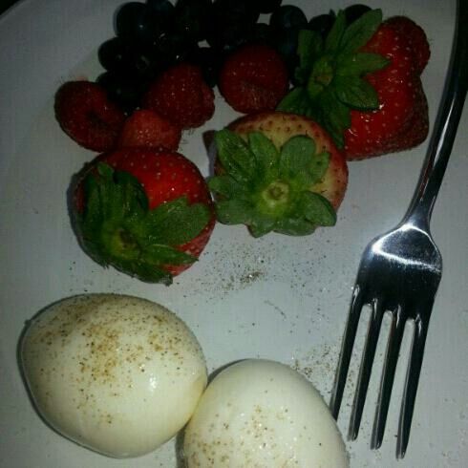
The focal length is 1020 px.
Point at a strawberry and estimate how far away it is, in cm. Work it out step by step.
Pixel: (364, 84)
Opposite edges: (337, 15), (393, 151)
Size in the image = sqrt((393 - 337)^2 + (151 - 15)^2) = 147 px
Physical size ≈ 4.2 cm
Depth = focal length * physical size / size in the image = 1020 * 4.2 / 147 = 29.1 cm
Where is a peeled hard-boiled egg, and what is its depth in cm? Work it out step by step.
Pixel: (113, 372)
Opposite edges: (23, 340), (197, 401)
Size in the image = sqrt((197 - 23)^2 + (401 - 340)^2) = 184 px
Physical size ≈ 5.0 cm
Depth = focal length * physical size / size in the image = 1020 * 5.0 / 184 = 27.7 cm
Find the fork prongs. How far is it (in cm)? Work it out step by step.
Pixel: (412, 383)
Opposite edges: (398, 457), (427, 305)
Size in the image = sqrt((427 - 398)^2 + (457 - 305)^2) = 155 px
Physical size ≈ 4.6 cm
Depth = focal length * physical size / size in the image = 1020 * 4.6 / 155 = 30.3 cm
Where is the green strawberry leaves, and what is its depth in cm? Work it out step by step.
Pixel: (335, 74)
Opposite edges: (316, 120), (372, 10)
Size in the image = sqrt((372 - 316)^2 + (120 - 10)^2) = 123 px
Physical size ≈ 3.6 cm
Depth = focal length * physical size / size in the image = 1020 * 3.6 / 123 = 29.9 cm
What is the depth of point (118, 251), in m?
0.275
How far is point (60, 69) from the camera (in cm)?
31.8
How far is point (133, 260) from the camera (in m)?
0.277
